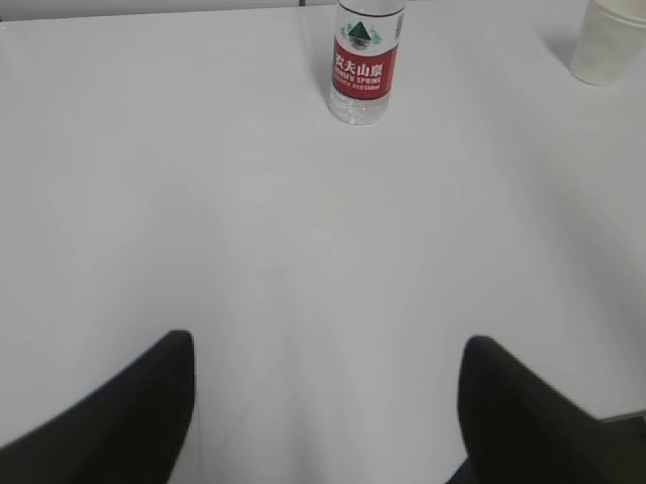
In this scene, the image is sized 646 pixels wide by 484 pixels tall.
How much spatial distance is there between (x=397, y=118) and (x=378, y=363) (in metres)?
0.271

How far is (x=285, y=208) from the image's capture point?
17.24 inches

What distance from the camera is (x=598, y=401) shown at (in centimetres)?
33.5

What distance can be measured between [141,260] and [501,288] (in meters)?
0.285

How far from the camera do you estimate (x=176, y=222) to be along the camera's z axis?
42.4cm

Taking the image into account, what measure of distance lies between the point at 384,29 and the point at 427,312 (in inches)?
9.54

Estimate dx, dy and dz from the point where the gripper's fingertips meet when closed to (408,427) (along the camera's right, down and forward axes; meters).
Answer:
(0.053, 0.098, 0.201)

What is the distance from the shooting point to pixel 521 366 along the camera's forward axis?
0.337 ft

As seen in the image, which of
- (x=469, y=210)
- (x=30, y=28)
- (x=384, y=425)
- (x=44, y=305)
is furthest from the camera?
(x=30, y=28)

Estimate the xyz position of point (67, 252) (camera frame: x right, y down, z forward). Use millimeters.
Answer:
(-206, 22, 402)

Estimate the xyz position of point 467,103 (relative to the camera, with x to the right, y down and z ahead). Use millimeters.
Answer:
(156, -132, 538)

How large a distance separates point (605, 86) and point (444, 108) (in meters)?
0.192

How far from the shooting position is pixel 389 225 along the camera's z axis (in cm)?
42.8

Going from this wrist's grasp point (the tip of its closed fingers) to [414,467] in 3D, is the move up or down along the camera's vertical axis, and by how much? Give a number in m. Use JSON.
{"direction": "down", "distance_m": 0.117}

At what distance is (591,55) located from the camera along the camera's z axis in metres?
0.548

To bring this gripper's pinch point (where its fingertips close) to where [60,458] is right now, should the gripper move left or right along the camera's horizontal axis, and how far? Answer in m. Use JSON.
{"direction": "left", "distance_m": 0.038}

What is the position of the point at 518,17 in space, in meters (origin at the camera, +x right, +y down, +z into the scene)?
(0.254, -0.271, 0.653)

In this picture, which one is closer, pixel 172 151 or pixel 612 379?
pixel 612 379

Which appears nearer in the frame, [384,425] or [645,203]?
[384,425]

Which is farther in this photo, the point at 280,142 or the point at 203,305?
the point at 280,142

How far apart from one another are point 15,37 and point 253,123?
1.090ft

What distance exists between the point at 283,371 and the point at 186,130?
0.899 ft

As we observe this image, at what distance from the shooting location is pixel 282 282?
0.388 m

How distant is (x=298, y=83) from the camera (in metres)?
0.554

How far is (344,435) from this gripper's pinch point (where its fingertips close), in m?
0.222

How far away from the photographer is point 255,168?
467 mm

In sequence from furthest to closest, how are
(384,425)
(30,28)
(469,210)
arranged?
(30,28) → (469,210) → (384,425)
